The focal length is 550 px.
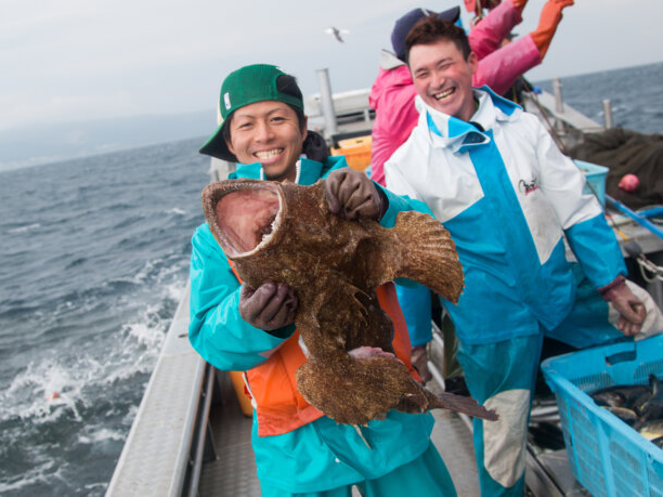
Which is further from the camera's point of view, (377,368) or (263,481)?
(263,481)

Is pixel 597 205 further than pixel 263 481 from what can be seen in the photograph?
Yes

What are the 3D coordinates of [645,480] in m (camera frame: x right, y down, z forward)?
(1.27, 0.94, 2.25)

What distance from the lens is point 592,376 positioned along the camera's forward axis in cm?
299

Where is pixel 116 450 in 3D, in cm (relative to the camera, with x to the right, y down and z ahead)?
(-284, 267, 719)

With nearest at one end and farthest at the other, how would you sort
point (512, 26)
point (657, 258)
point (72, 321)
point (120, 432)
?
point (512, 26), point (657, 258), point (120, 432), point (72, 321)

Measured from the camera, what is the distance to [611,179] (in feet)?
21.4

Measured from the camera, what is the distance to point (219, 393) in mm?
4691

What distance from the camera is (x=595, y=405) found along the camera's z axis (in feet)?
8.19

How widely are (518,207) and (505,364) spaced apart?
78 centimetres

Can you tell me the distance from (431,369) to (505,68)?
2287 mm

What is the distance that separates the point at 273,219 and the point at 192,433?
2155 millimetres

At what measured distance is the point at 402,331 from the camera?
7.19 feet

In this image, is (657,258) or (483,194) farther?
(657,258)

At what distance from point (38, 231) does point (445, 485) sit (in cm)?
3194

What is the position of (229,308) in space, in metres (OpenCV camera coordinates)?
(-0.34, 0.20, 1.80)

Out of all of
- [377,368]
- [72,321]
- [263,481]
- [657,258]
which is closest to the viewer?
[377,368]

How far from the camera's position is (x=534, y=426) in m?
3.65

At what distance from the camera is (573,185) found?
2.78m

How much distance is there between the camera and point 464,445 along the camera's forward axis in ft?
12.2

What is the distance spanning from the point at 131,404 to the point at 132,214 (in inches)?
869

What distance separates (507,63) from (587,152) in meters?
4.54

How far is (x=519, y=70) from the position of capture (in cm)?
362
